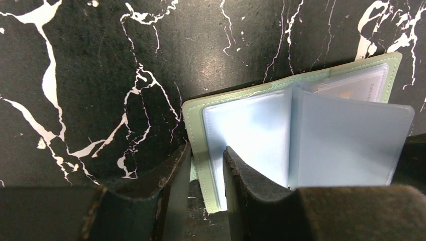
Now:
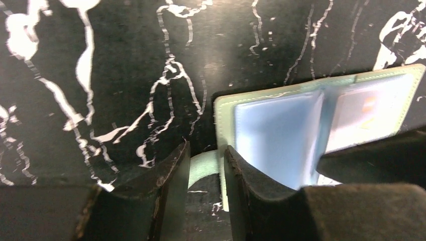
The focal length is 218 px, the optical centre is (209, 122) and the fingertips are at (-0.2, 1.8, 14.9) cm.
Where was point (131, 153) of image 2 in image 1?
[112, 166]
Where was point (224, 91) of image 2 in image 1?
[198, 95]
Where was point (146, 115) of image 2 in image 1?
[122, 126]
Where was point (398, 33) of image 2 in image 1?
[377, 23]
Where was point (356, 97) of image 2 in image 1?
[330, 92]
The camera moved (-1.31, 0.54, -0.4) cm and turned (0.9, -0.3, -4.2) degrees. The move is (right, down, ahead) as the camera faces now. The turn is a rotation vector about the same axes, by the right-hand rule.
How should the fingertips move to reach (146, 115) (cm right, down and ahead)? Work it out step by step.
Match in image 1: (122, 126)
Lens distortion: small
Corrected for the turn = (122, 126) rotated by (-0.9, 0.3, 4.2) degrees = (123, 123)
Disparity in x = 123 - 146 = -23 px
Pixels from centre = 123 - 209 = -86 px
Depth = (focal length · move right - pixels from centre · move ahead) / disparity = (218 · (-1.31) - (-86) · (-0.4)) / (-23) = (-285.58 - 34.4) / (-23) = -319.98 / (-23) = 13.9 cm
Right of the camera = (x - centre x) · depth / focal length = (146 - 209) · 13.9 / 218 = -4.0 cm
Down from the camera = (y - centre y) · depth / focal length = (115 - 122) · 13.9 / 218 = -0.4 cm
From the fingertips = (right, down, depth) - fingertips = (-4.0, -0.4, 13.9) - (-0.2, 1.8, 14.9) = (-3.8, -2.2, -1.0) cm
Would closing now pinch that exact spot? no
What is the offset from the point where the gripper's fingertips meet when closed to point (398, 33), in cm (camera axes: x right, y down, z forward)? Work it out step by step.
Match in image 1: (377, 23)
Lens distortion: small
Corrected for the turn = (377, 23) rotated by (-0.9, 0.3, 4.2) degrees = (384, 39)
Disparity in x = 384 - 398 = -14 px
Pixels from centre = 384 - 209 = 175 px
Depth = (focal length · move right - pixels from centre · move ahead) / disparity = (218 · (-1.31) - 175 · (-0.4)) / (-14) = (-285.58 - (-70)) / (-14) = -215.58 / (-14) = 15.4 cm
Right of the camera ≈ 13.6 cm
Down from the camera ≈ -6.4 cm
From the fingertips = (right, down, depth) - fingertips = (13.6, -6.4, 15.4) - (-0.2, 1.8, 14.9) = (13.8, -8.2, 0.5) cm
Would closing now pinch that exact spot? no
